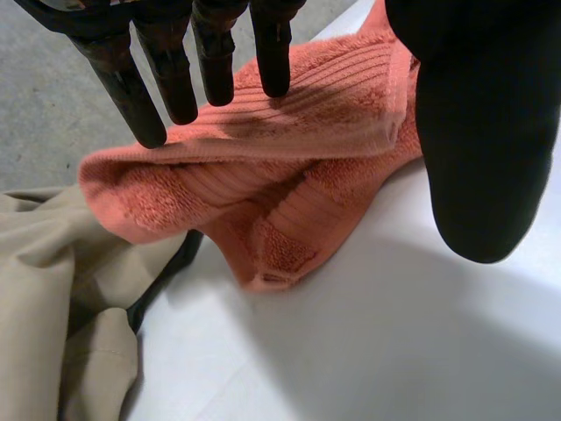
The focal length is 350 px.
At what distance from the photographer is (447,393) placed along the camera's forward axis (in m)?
0.12

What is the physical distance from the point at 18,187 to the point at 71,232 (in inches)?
17.29

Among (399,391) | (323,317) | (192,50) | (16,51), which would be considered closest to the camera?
(399,391)

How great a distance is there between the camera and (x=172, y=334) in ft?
0.68

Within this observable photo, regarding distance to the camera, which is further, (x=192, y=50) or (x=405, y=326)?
(x=192, y=50)

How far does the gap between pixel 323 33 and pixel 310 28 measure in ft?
0.19

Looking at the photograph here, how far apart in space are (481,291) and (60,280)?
0.20m

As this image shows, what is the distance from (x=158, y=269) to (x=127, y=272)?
20 millimetres

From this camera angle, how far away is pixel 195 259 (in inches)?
10.06

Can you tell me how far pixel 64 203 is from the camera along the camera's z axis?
0.27 m

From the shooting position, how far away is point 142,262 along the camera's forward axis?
9.68 inches

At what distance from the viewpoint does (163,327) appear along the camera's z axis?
21.6 cm

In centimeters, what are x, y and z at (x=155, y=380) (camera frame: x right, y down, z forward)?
(-6.9, 9.1, 18.7)

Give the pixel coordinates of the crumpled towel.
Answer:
(264, 184)

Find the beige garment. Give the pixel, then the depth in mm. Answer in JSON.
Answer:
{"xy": [53, 299], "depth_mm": 170}

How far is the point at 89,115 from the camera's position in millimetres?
569

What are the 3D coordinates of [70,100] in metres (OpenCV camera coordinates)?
(-0.341, -0.183, 0.552)

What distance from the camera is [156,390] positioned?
181 millimetres

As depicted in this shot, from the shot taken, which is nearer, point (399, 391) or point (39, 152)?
point (399, 391)
